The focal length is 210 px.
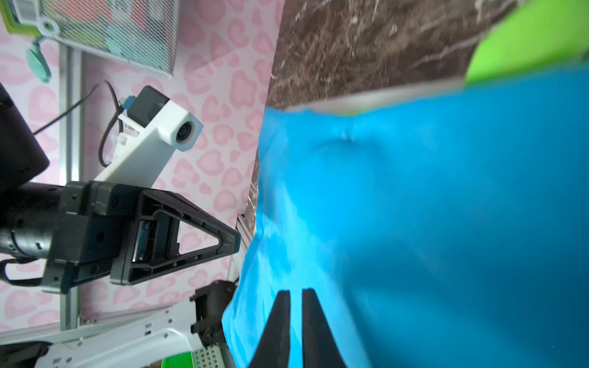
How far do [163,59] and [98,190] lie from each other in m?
0.358

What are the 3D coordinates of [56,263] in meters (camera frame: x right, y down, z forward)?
(-0.137, 0.043, 0.120)

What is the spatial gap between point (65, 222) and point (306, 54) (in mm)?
424

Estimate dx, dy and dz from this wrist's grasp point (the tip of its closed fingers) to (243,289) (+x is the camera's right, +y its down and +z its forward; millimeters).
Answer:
(-50, 50, 116)

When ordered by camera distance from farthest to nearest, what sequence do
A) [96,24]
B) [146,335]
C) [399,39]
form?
[96,24], [146,335], [399,39]

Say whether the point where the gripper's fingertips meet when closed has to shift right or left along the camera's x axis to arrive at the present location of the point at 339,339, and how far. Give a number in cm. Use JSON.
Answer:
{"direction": "right", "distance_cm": 2.6}

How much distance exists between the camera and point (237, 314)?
0.665 feet

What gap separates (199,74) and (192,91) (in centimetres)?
4.5

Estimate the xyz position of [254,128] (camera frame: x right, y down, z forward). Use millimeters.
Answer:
(-112, -159, 625)

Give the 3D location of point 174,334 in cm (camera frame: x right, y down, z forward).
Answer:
(-17.4, 20.5, 30.3)

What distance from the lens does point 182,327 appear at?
306 mm

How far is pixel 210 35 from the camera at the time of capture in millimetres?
511

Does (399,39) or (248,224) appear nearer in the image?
(399,39)

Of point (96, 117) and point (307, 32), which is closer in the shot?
point (307, 32)

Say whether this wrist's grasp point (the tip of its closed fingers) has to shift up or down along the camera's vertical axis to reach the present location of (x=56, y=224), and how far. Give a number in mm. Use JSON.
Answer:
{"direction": "up", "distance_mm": 29}

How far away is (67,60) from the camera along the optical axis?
1.260 ft

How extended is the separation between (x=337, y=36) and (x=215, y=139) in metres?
0.397

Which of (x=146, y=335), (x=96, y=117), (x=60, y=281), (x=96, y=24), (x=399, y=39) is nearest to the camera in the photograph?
(x=60, y=281)

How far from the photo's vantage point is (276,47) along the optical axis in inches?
21.16

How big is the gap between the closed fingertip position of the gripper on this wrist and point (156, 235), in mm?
120

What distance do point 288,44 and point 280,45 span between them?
0.142ft

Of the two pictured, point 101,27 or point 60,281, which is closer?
point 60,281

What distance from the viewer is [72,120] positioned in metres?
0.420

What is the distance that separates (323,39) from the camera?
36.8 centimetres

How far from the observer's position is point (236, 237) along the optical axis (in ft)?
0.529

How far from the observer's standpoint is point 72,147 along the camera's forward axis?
429 millimetres

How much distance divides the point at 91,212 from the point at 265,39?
1.933 feet
